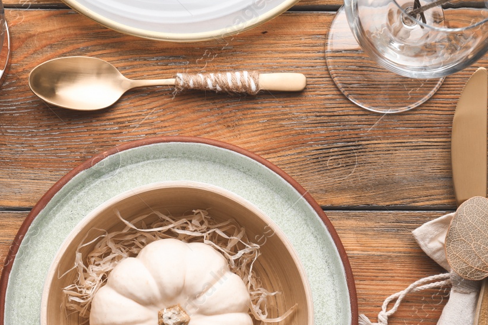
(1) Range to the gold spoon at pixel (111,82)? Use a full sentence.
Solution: The distance between the camera and the gold spoon at pixel (111,82) comes out to 444 millimetres.
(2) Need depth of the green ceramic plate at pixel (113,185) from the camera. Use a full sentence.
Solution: In this image, the depth of the green ceramic plate at pixel (113,185) is roughly 417 millimetres.
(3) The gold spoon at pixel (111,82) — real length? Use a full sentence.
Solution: In the real world, the longest dimension of the gold spoon at pixel (111,82) is about 158 millimetres.
